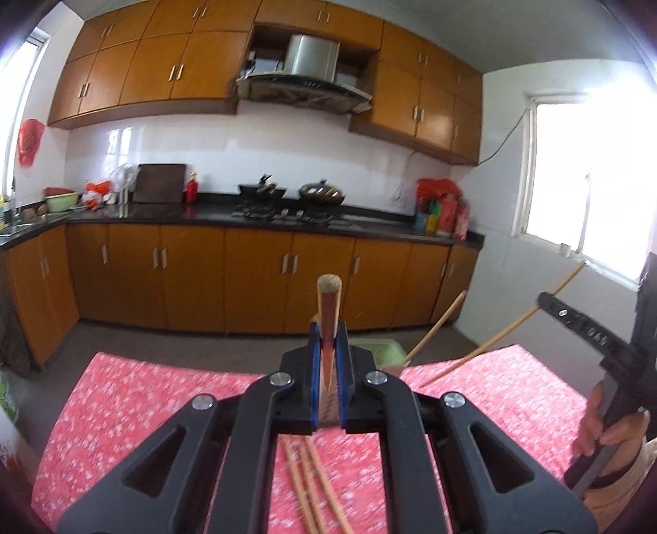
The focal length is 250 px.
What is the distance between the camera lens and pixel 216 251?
1.284 metres

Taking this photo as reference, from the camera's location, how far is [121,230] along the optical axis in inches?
41.83

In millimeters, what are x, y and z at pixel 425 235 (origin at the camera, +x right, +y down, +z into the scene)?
(720, -242, 1761)

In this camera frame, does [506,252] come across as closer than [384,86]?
No

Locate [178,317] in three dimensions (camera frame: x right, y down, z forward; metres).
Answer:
(-0.915, 0.301, 1.340)

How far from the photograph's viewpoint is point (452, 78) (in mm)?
1487

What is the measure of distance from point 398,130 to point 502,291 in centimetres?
144.7

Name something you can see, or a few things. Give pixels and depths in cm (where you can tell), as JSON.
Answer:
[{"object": "wooden chopstick", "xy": [329, 304]}, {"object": "window", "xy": [591, 181]}, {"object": "green holder", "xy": [382, 349], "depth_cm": 38.5}, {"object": "black counter", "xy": [205, 212]}, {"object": "red flowered tablecloth", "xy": [143, 394], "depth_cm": 31.8}, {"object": "range hood", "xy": [304, 82], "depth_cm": 120.4}]

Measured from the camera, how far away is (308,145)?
69.38 inches

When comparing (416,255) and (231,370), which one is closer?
(231,370)

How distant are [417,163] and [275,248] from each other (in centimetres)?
155.4

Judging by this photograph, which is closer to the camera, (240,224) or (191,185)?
(240,224)

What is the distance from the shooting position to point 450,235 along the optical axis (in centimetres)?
188.0

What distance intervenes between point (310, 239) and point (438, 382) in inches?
42.28

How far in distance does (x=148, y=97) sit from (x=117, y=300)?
1.299 metres

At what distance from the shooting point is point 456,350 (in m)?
1.735

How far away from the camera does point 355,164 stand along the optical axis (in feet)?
6.282

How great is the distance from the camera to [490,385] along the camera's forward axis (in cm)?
49.1
